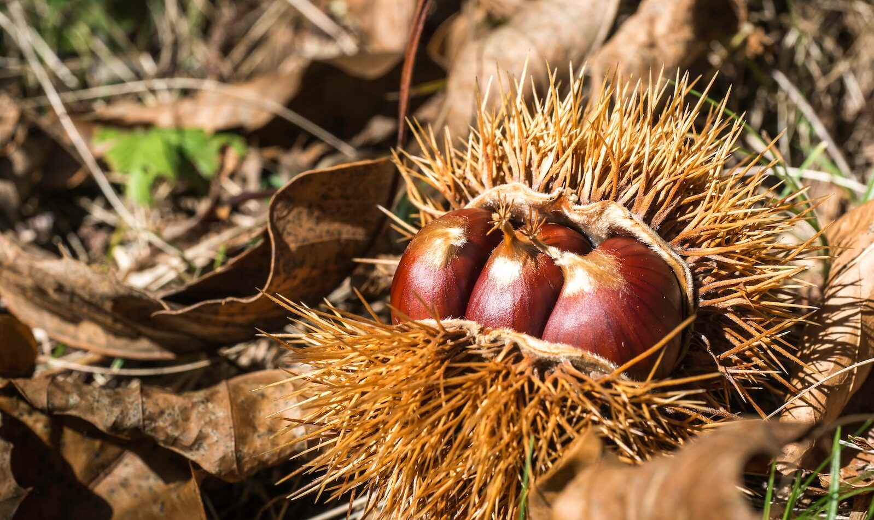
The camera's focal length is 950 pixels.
Tell me the width of the brown chestnut at pixel x=619, y=305 in the real world. Don't use digits.
two centimetres

Between the spiny husk at pixel x=460, y=414 and the curled dry leaf at pixel x=180, y=417, which is at greater depth?
the curled dry leaf

How far away does the chestnut cluster sit from the point where this was shot? Don't use digits.
sixteen centimetres

Where along the depth axis is the green leaf at pixel x=164, y=156, counting from the camera? Don't use digits.
twenty-eight centimetres

